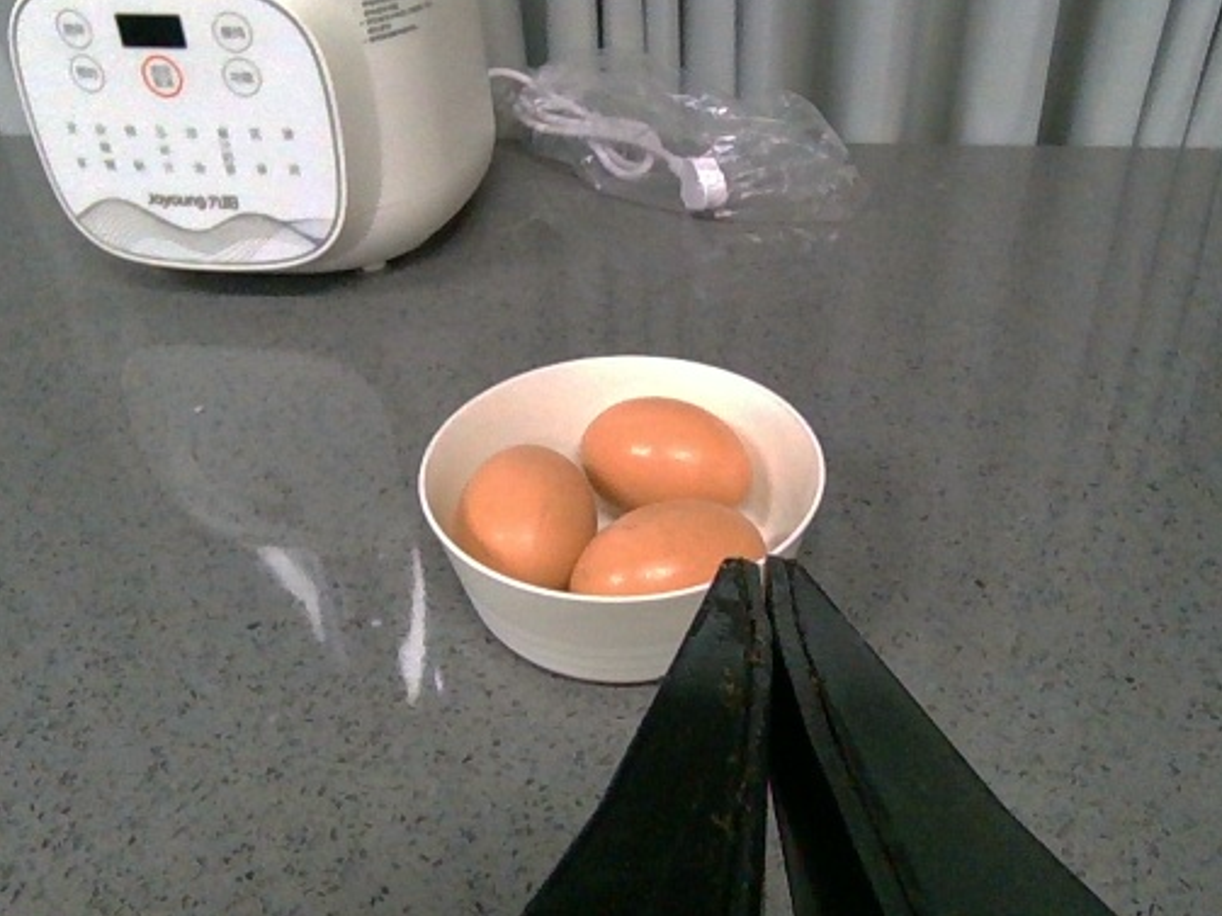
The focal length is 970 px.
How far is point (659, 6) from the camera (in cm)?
66.2
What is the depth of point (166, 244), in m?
0.463
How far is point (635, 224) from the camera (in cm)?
57.5
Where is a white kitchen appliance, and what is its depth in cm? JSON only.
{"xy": [249, 27], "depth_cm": 40.8}
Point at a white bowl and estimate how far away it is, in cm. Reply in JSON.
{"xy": [593, 637], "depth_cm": 25.0}
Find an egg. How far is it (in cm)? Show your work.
Pixel: (669, 545)
Endpoints: (579, 561), (757, 531)
Span in the image = sqrt((757 - 579)^2 + (561 - 531)^2) = 181 px
Real span: about 5.0 cm
Distance = focal length * real span / span in the image = 970 * 5.0 / 181 = 26.8 cm
